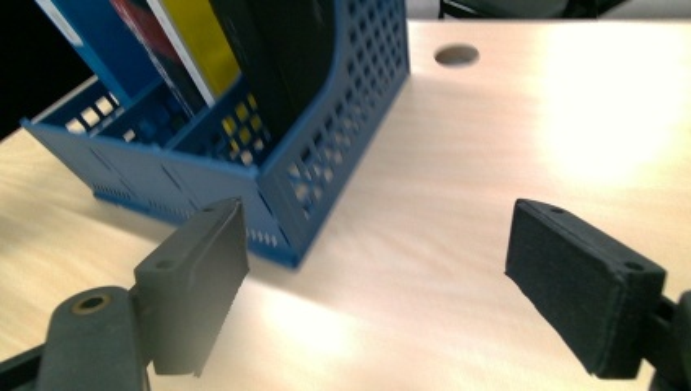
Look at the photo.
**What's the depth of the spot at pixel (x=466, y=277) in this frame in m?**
0.233 m

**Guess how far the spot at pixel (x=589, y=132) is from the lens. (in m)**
0.295 m

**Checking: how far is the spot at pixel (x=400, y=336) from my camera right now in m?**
0.217 m

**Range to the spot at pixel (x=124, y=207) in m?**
0.341 m

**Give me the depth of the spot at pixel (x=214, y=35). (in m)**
0.292 m

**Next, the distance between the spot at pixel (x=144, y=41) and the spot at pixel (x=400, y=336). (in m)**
0.289 m

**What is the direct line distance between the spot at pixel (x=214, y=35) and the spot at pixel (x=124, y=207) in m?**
0.186 m

